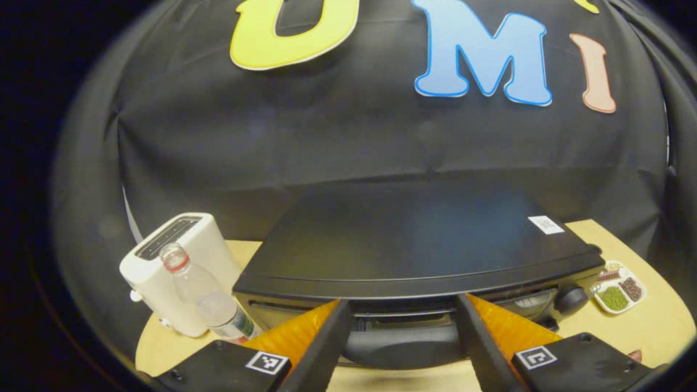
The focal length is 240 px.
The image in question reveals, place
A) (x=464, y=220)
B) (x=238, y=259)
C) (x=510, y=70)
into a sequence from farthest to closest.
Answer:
(x=238, y=259) > (x=510, y=70) > (x=464, y=220)

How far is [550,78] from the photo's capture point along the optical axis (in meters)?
0.319

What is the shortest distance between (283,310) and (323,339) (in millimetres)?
79

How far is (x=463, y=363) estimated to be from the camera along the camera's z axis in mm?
196

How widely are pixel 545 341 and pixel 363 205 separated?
0.251m

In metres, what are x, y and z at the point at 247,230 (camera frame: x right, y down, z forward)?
(-0.288, 0.105, 0.606)

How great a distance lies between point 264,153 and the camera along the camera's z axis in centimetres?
49.3

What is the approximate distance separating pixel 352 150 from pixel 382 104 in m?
0.123

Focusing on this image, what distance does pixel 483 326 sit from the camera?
0.085 m

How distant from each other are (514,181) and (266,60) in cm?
64.3

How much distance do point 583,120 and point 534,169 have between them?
238 millimetres

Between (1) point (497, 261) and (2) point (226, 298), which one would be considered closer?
(1) point (497, 261)

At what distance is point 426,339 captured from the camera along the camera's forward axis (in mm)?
112

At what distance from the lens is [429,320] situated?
13.6 centimetres

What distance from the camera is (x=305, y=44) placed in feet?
1.228

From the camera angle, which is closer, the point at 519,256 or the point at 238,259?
the point at 519,256

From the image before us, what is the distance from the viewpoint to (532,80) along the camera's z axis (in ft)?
1.113

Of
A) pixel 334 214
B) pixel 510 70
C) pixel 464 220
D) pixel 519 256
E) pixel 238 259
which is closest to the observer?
pixel 519 256

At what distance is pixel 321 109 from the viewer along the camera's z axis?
17.36 inches

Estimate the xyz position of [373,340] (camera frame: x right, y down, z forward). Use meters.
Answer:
(0.011, 0.104, 0.122)

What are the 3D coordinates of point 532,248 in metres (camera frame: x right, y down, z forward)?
(0.160, 0.054, 0.154)

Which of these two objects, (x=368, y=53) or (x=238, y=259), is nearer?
(x=368, y=53)

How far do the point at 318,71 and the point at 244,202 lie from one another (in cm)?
38.6
